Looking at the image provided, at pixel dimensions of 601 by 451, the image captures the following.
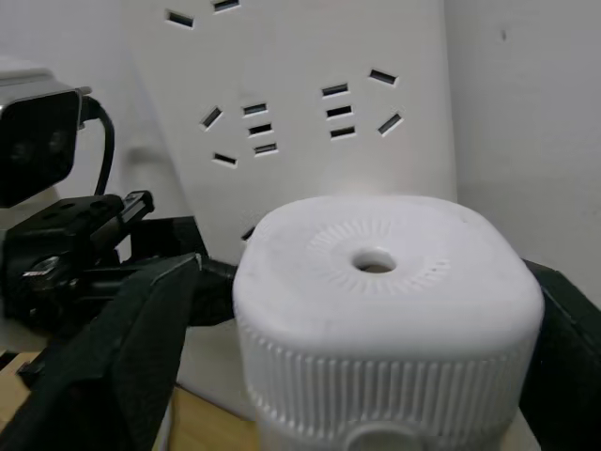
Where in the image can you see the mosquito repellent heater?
[385,300]

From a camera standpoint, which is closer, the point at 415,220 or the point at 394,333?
the point at 394,333

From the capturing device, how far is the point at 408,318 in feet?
0.208

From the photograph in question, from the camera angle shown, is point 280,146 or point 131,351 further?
point 280,146

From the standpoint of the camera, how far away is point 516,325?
6.2 centimetres

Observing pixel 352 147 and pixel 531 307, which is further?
pixel 352 147

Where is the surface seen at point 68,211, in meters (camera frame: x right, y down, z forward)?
(-0.092, -0.007, 0.143)

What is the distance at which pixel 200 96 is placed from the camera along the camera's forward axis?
0.107 m

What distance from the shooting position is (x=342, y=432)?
0.064 meters

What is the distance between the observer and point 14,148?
0.400 ft

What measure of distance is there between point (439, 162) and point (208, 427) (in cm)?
34.0

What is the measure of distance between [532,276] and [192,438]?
0.356 metres

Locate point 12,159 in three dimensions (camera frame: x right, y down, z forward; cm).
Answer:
(-9.9, -2.4, 12.3)

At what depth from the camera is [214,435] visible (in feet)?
1.108

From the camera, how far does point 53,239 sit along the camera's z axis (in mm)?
127

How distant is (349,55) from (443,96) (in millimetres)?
29

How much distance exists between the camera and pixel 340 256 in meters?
0.078
